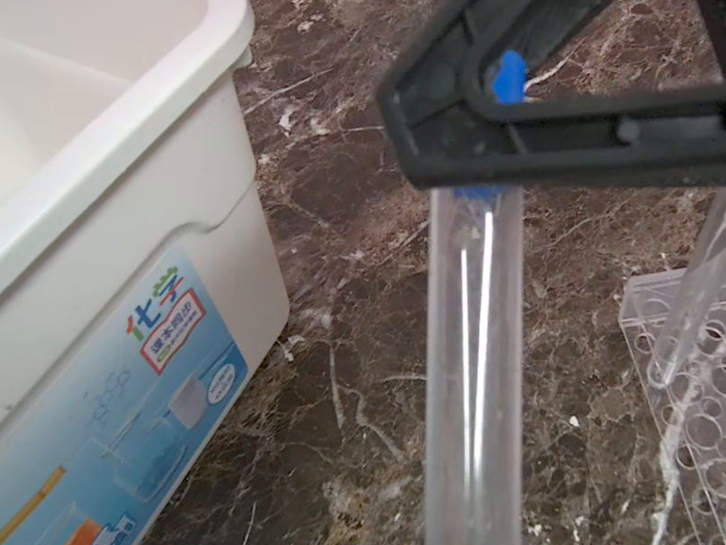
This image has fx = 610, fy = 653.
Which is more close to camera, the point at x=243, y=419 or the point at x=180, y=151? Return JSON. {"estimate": "point at x=180, y=151"}
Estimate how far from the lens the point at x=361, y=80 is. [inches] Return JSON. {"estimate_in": 18.2}
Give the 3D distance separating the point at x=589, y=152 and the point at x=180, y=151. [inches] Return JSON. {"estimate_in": 6.6}
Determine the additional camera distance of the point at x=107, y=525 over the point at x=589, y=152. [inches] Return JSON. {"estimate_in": 7.2}
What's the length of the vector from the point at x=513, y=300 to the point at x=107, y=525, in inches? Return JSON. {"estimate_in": 8.9}
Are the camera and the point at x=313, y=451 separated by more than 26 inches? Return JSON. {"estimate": false}
